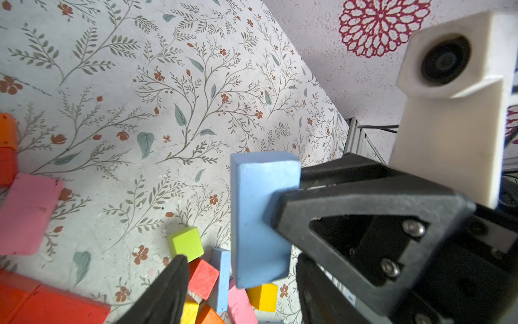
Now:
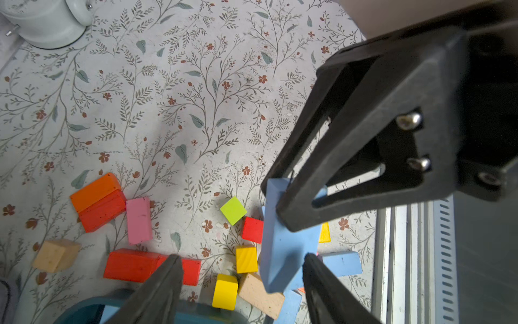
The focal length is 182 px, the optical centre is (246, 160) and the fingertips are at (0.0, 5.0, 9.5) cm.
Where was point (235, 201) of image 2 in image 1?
[194, 232]
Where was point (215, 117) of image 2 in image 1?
[202, 123]
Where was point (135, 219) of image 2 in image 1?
[21, 210]
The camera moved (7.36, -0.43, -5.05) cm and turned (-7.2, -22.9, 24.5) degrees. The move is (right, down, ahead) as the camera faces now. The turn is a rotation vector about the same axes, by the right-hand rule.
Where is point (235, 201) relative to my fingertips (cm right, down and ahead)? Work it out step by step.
In image 1: (194, 232)
Lens distortion: small
With the camera's turn undone = (194, 232) rotated by (7.2, 22.9, -24.5) degrees = (295, 206)
Disparity in x = 295 - 235 = 60 px
Pixels from centre = 295 - 246 = 49 px
Depth = (focal length * move right - pixels from centre * move ahead) / disparity = (182 * 7.36 - 49 * (-5.05)) / 60 = (1339.52 - (-247.45)) / 60 = 1586.97 / 60 = 26.4 cm
Right of the camera: about -1.6 cm
Down from the camera: about 5.6 cm
Offset = (right, down, depth) - fingertips = (-1.6, 5.6, 26.4) - (0.0, 5.0, 9.5) = (-1.6, 0.6, 16.9) cm
Between the fingers? no
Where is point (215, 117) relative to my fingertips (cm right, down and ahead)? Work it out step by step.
In image 1: (202, 123)
Lens distortion: small
With the camera's turn undone = (202, 123) rotated by (7.2, 22.9, -24.5) degrees = (257, 107)
Disparity in x = 257 - 215 = 42 px
Pixels from centre = 257 - 246 = 11 px
Depth = (focal length * move right - pixels from centre * move ahead) / disparity = (182 * 7.36 - 11 * (-5.05)) / 42 = (1339.52 - (-55.55)) / 42 = 1395.07 / 42 = 33.2 cm
Right of the camera: about -5.7 cm
Down from the camera: about -7.5 cm
Offset = (right, down, depth) - fingertips = (-5.7, -7.5, 33.2) - (0.0, 5.0, 9.5) = (-5.7, -12.5, 23.7) cm
Between the fingers? no
